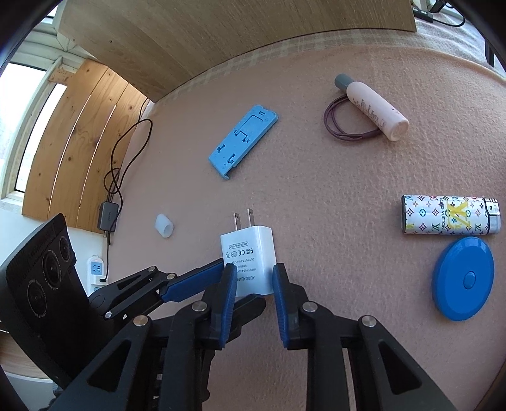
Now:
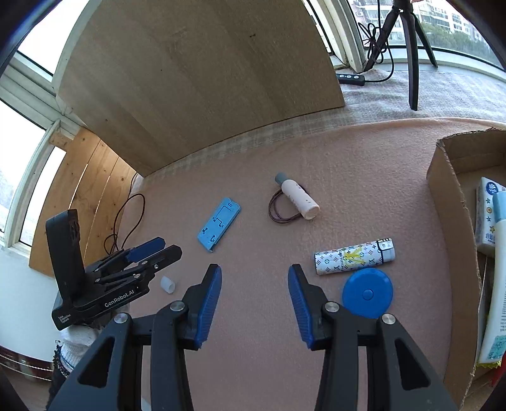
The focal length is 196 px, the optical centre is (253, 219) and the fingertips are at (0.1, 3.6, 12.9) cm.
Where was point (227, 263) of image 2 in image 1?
[252, 198]
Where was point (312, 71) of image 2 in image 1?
out of view
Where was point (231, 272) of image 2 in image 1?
[258, 213]
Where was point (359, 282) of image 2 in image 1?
[462, 258]
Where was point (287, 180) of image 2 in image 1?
[355, 83]
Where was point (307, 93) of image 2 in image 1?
[371, 2]
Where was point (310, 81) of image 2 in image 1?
out of view
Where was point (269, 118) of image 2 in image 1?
[320, 25]
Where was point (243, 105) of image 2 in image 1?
[285, 5]
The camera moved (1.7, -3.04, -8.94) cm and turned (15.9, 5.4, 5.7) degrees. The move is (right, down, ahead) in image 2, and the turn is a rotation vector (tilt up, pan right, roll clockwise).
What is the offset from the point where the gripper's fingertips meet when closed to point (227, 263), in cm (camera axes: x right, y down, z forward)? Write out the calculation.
Same point in image 1: (252, 198)
Lens distortion: too large to triangulate
Depth by eye ~ 24.8 cm
Right of the camera ~ -3.4 cm
Down from the camera ~ 5.7 cm
Offset = (right, down, depth) - fingertips = (-3.4, 5.7, 24.8) - (0.1, 3.6, 12.9) = (-3.5, 2.1, 11.9) cm
Between the fingers? no
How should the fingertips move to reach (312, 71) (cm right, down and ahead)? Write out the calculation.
Same point in image 1: out of view, so can't triangulate
Depth by eye ~ 20.3 cm
Right of the camera ~ 8.0 cm
Down from the camera ~ -20.3 cm
Offset = (right, down, depth) - fingertips = (8.0, -20.3, 20.3) - (0.1, 3.6, 12.9) = (7.9, -23.9, 7.4) cm
Between the fingers? no
